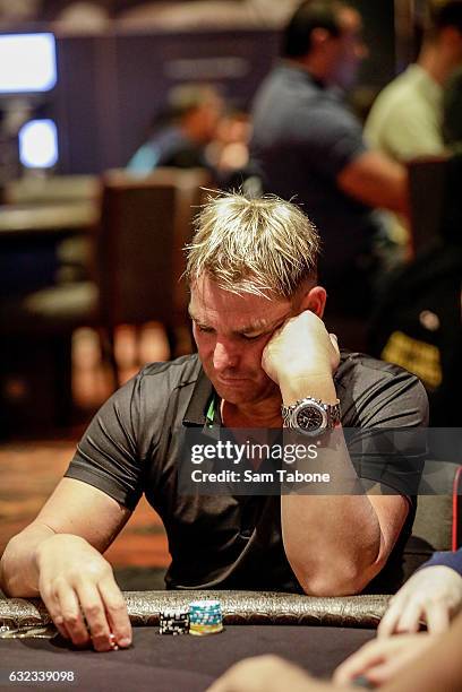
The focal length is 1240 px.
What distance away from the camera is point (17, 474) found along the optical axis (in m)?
4.64

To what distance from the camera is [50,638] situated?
1413mm

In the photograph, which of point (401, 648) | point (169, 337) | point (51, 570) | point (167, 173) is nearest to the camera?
point (401, 648)

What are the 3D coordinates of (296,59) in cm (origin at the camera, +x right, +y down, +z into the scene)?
(21, -92, 395)

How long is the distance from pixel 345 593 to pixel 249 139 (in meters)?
2.68

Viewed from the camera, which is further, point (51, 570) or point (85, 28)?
point (85, 28)

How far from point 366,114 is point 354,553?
5.03 metres

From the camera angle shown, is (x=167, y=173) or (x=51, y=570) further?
(x=167, y=173)

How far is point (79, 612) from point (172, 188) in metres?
4.26

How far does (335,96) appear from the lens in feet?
13.2

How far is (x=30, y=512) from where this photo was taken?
2.86 metres

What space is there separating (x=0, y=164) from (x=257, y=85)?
2.64 metres

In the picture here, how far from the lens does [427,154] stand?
4133 millimetres

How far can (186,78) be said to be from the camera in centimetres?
1048

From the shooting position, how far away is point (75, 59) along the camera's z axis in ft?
34.6

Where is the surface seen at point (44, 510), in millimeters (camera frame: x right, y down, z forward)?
(-261, 231, 1733)

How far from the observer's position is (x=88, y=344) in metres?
8.59

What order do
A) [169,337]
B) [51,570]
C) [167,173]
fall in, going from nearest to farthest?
1. [51,570]
2. [169,337]
3. [167,173]

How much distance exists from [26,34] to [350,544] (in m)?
8.71

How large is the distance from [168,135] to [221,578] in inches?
297

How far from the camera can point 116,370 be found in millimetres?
5863

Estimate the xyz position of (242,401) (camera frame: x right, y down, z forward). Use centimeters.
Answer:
(2, 8, 176)

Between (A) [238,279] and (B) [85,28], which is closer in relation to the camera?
(A) [238,279]
